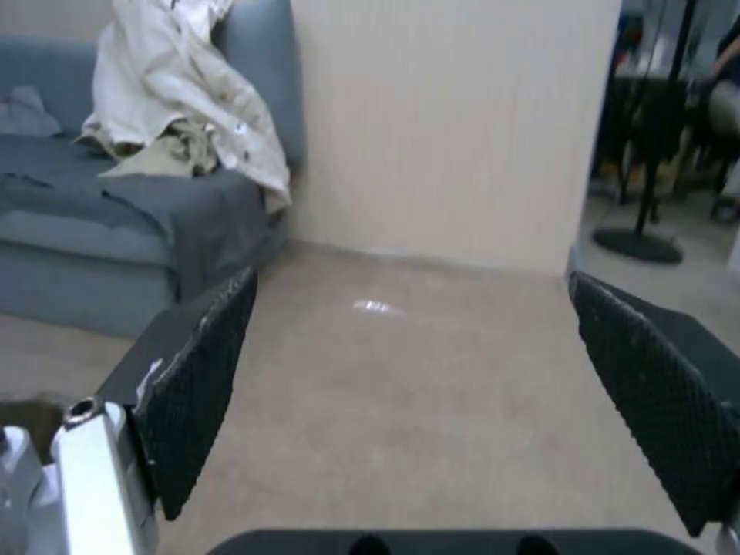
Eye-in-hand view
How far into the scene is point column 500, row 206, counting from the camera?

143.2 centimetres

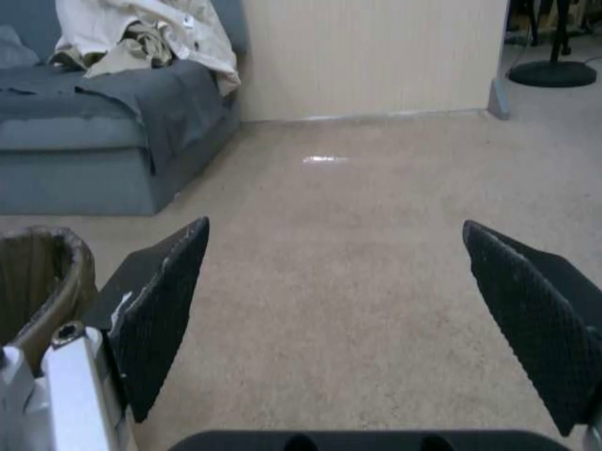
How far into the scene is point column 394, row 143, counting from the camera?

114.1 centimetres

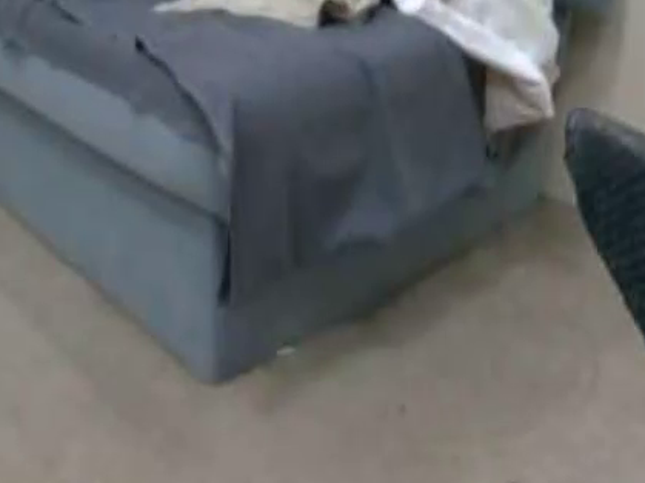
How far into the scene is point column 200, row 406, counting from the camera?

82.7 centimetres

